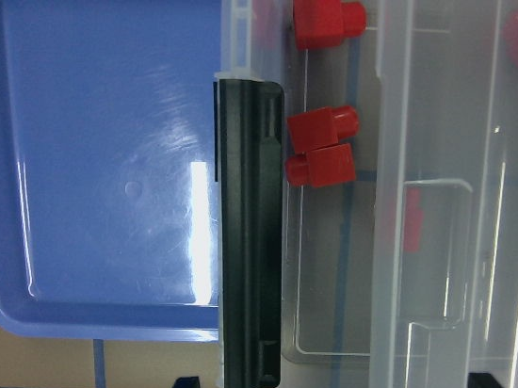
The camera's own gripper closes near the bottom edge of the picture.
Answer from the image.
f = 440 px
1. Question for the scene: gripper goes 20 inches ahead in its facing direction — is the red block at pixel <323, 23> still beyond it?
No.
